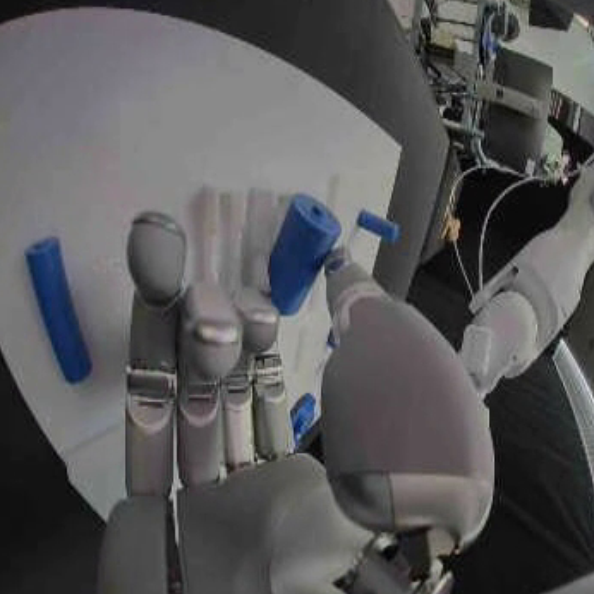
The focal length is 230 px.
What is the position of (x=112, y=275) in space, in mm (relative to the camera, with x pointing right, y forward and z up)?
(-88, 90, 10)

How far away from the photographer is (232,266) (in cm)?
14.4

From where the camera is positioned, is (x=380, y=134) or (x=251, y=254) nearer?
(x=251, y=254)

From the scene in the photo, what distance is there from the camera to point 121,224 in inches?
3.40

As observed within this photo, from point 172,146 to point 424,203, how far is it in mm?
540

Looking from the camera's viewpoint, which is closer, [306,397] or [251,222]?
[251,222]

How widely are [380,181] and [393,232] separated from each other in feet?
0.26

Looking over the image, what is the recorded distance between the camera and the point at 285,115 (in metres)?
0.13

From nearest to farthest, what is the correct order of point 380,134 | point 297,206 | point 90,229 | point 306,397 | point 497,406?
point 90,229, point 297,206, point 380,134, point 306,397, point 497,406

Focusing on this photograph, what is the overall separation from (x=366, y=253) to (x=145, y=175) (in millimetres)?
264

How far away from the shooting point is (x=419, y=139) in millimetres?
331

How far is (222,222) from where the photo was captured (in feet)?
0.42

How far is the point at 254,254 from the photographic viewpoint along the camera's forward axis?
155mm

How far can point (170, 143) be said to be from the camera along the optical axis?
0.09 meters

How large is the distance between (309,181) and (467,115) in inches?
49.26

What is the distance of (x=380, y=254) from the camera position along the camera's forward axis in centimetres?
35.5

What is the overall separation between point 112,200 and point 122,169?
1.2 centimetres

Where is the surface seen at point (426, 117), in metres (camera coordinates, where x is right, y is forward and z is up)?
(0.223, 0.325, 0.254)

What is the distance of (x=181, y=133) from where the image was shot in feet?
0.31

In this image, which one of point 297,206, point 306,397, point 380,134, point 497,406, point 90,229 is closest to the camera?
point 90,229

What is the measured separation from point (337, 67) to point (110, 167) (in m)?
0.17

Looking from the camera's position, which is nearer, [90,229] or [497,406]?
[90,229]

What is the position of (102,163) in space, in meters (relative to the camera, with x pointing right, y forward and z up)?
(-0.081, 0.071, 0.047)
